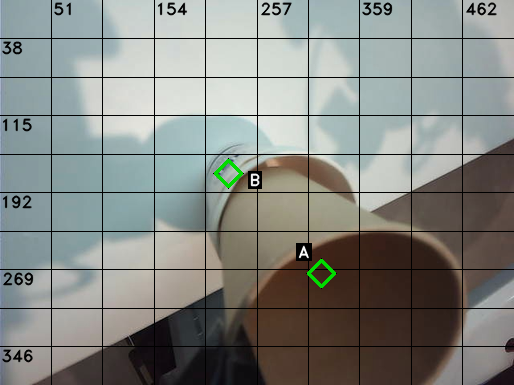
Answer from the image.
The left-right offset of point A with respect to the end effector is 3.4 centimetres to the right.
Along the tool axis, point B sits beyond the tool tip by 10.3 centimetres.
